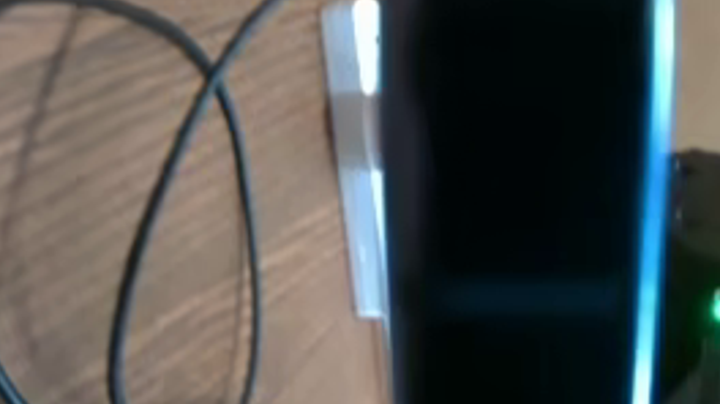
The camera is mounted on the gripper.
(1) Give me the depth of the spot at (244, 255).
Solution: 453 mm
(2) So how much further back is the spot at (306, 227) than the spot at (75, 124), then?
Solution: 189 mm
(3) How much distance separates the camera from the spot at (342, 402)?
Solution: 569 mm
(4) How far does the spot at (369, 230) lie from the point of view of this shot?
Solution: 580 mm
